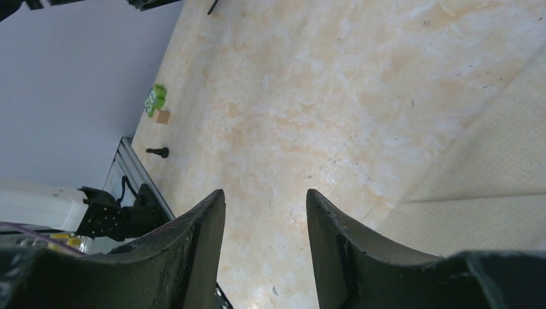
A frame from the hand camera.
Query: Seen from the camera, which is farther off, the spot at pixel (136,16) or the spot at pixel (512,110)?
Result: The spot at pixel (136,16).
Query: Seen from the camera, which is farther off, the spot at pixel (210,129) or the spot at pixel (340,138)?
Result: The spot at pixel (210,129).
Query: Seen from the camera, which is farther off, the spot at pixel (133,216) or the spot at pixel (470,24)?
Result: The spot at pixel (133,216).
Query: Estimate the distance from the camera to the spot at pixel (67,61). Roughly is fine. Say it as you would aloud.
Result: Sixty centimetres.
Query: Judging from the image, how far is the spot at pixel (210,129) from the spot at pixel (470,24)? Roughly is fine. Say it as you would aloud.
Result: Thirty-nine centimetres.
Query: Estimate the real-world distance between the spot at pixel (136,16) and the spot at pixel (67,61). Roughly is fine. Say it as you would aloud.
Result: Eighteen centimetres.
